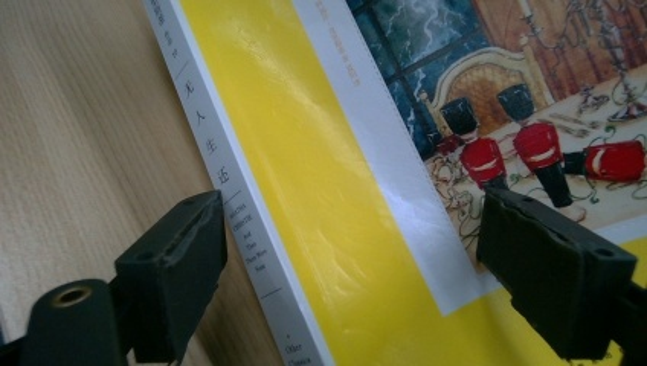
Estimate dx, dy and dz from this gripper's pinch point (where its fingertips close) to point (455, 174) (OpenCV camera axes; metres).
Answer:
(0.038, -0.009, 0.005)

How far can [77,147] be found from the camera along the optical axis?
12.3 centimetres

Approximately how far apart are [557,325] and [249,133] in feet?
0.274

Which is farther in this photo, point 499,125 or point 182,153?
point 182,153

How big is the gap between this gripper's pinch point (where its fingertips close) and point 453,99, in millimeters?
54

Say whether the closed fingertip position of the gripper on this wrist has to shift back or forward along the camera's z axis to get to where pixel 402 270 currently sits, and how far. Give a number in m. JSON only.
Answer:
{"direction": "back", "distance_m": 0.022}

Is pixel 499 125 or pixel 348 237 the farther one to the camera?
pixel 499 125

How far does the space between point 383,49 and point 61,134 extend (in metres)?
0.125

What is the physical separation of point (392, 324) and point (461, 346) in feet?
0.105

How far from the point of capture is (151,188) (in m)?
0.124

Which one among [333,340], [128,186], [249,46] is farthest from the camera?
[128,186]

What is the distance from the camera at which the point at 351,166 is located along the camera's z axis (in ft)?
0.319

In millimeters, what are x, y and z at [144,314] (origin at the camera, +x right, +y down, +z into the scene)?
(-33, 24, 60)

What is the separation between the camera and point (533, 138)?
115 mm

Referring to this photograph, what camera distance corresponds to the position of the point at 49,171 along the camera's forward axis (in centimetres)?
11.3

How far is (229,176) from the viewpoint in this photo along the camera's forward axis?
9.0cm

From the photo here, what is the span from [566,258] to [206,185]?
118 millimetres

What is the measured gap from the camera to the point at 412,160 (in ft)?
0.387

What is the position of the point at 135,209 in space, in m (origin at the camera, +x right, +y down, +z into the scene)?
(-0.066, 0.010, 0.116)

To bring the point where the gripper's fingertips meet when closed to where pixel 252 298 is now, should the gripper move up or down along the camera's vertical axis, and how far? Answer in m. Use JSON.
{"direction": "down", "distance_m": 0.028}

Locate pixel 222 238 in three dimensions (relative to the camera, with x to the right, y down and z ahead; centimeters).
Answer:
(-2.7, 1.5, 9.0)

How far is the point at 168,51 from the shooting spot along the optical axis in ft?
0.331

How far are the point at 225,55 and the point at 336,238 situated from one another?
0.062 meters

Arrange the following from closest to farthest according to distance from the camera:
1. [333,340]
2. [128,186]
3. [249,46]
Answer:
1. [333,340]
2. [249,46]
3. [128,186]

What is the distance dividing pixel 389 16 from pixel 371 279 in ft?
0.320

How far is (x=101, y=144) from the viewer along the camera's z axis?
0.418ft
